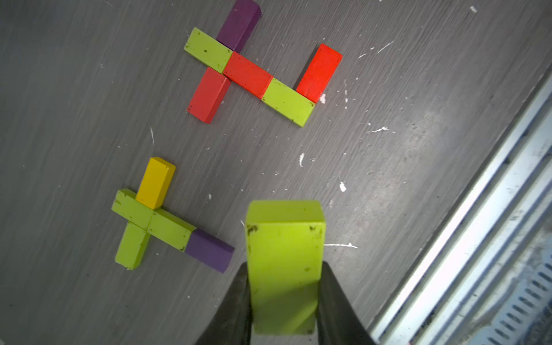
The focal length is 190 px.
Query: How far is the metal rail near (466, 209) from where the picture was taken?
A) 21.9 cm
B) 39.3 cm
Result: A) 21.9 cm
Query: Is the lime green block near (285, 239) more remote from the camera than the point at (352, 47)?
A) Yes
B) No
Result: B) No
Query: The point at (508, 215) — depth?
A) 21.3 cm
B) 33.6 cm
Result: A) 21.3 cm
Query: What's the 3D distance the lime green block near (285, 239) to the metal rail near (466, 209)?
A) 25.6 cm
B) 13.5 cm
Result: A) 25.6 cm
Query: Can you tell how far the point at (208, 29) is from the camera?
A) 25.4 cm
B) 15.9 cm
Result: A) 25.4 cm
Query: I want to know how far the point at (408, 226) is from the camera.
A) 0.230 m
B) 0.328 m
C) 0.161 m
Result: A) 0.230 m
